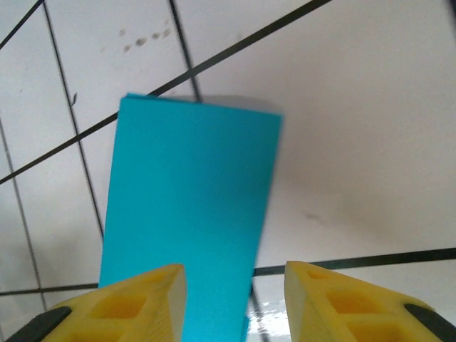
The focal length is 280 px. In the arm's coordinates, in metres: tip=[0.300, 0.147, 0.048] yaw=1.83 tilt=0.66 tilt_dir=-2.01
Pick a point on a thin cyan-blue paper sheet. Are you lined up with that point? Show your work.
Thin cyan-blue paper sheet: pixel (194, 163)
Going straight down, the gripper lands at: (275, 246)
Error right in the image ≈ -0.039 m
Error up in the image ≈ 0.037 m
Image right, in the arm's axes = (cos(yaw), sin(yaw)) = (cos(1.83), sin(1.83)) = (-0.256, 0.967)
Image up, in the arm's axes = (-sin(yaw), cos(yaw)) = (-0.967, -0.256)
Move = error right * image right + error up * image up = -0.039 * (-0.256, 0.967) + 0.037 * (-0.967, -0.256) = (-0.026, -0.047) m
New position = tip + move = (0.300, 0.147) + (-0.026, -0.047) = (0.274, 0.100) m
Distance to move = sqrt((-0.026)^2 + (-0.047)^2) = 0.054 m
Lined up (within 0.02 m)? 0.054 >= 0.02, so no
